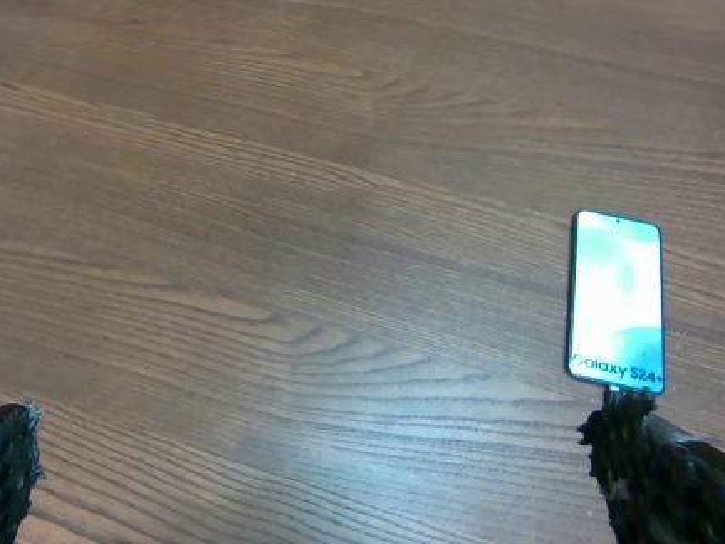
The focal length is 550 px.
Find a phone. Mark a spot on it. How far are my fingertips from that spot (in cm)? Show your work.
Where the fingertips would meet: at (294, 436), depth: about 9.5 cm
Phone: at (618, 264), depth: about 47.9 cm
Ahead = object depth - fingertip depth = 47.9 - 9.5 = 38.4 cm
Right of the fingertips: about 28.2 cm
Down from the fingertips: about -1.5 cm
Distance = sqrt(ahead^2 + right^2 + down^2) = sqrt(38.4^2 + 28.2^2 + (-1.5)^2) = 47.7 cm
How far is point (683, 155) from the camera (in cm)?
53.5
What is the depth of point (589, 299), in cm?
46.5
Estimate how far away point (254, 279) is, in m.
0.475
